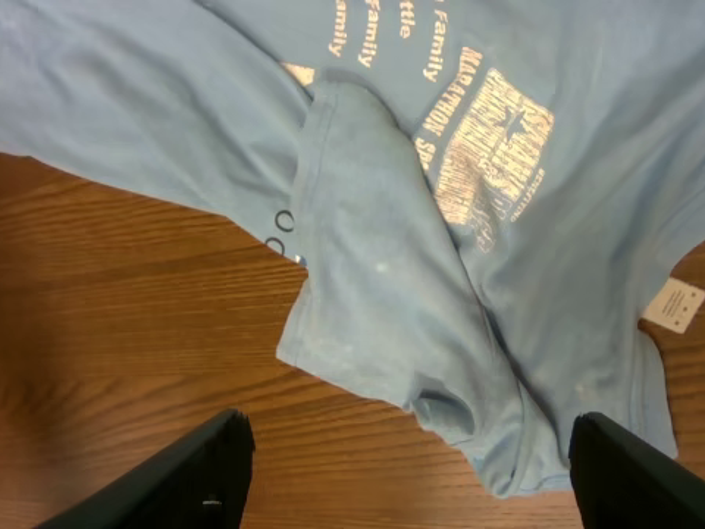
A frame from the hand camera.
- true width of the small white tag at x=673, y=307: 2.2 centimetres.
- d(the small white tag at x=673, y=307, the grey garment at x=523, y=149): 11.9 centimetres.
